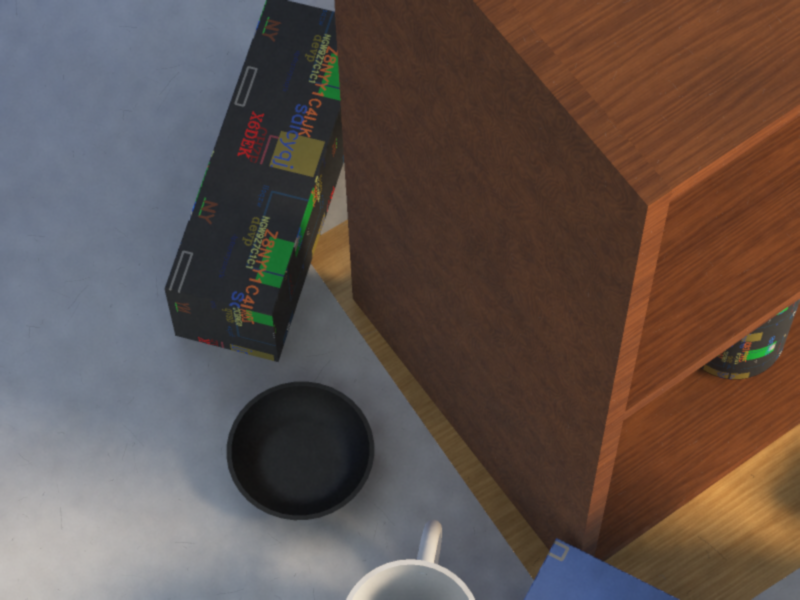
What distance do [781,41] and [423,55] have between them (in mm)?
185

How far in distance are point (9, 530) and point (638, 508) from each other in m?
0.382

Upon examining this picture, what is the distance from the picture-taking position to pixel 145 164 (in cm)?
155.9

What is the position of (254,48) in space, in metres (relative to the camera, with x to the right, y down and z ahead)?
(-0.092, -0.159, 1.510)

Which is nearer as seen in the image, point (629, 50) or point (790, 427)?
point (629, 50)

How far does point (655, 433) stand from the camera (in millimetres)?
1466

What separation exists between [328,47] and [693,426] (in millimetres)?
329

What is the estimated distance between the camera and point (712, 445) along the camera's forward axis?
146.2cm

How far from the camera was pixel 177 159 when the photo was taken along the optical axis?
1.560 m

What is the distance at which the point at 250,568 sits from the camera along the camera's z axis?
56.91 inches

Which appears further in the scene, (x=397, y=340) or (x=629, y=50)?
(x=397, y=340)

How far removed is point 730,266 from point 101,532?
1.452 feet

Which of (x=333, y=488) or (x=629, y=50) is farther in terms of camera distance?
(x=333, y=488)

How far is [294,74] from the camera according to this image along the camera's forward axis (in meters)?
1.503

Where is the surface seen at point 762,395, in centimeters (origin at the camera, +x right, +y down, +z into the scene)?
(22.3, 5.9, 147.6)

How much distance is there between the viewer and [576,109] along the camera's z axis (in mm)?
997

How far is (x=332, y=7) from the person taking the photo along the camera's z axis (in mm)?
1607
